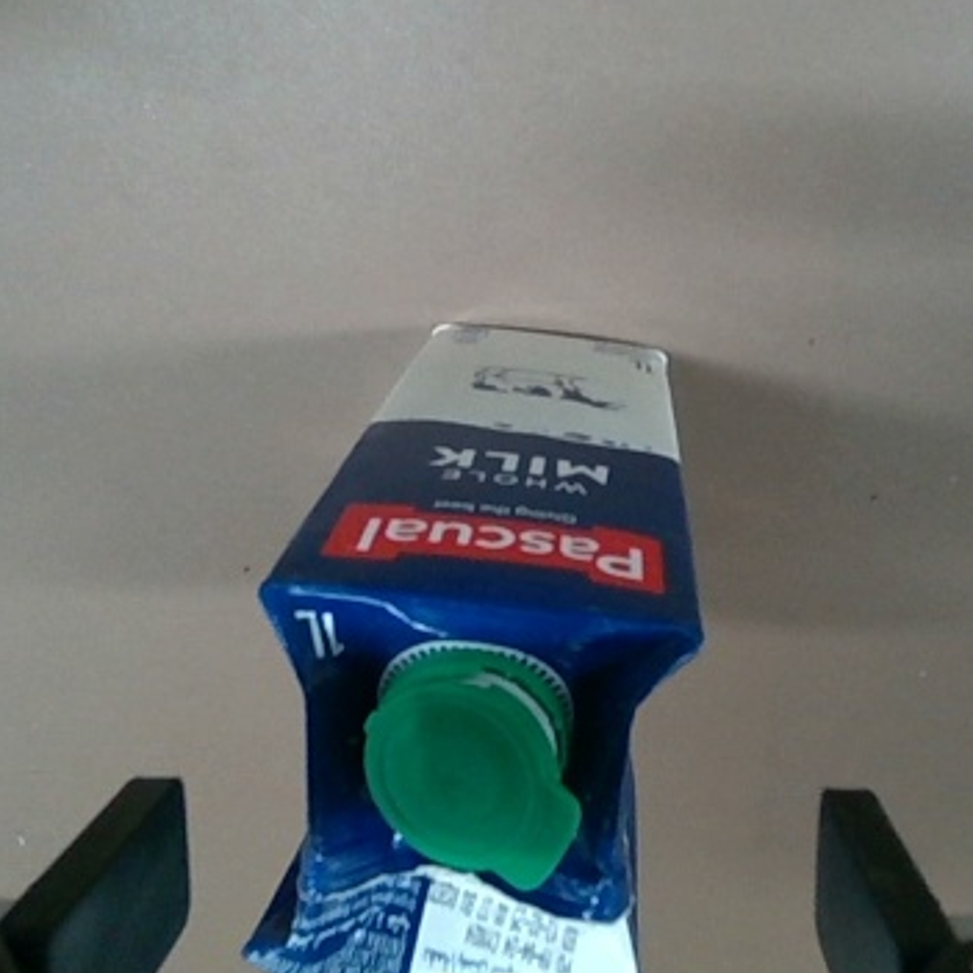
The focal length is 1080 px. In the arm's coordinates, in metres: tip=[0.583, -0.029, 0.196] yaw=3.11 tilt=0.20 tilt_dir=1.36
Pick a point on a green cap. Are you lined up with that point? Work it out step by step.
Green cap: pixel (467, 733)
Spot straight below the gripper: (503, 847)
Offset right in the image ≈ -0.003 m
Offset up in the image ≈ 0.025 m
Image right, in the arm's axes = (cos(yaw), sin(yaw)) = (cos(3.11), sin(3.11)) = (-1.000, 0.032)
Image up, in the arm's axes = (-sin(yaw), cos(yaw)) = (-0.032, -1.000)
Move = offset right · image right + offset up · image up = -0.003 · (-1.000, 0.032) + 0.025 · (-0.032, -1.000) = (0.002, -0.025) m
Goal = tip + move = (0.583, -0.029) + (0.002, -0.025) = (0.585, -0.054) m
Length of the move = √(0.002² + (-0.025)²) = 0.025 m
Lined up (within 0.02 m)? 0.025 ≥ 0.02, so no
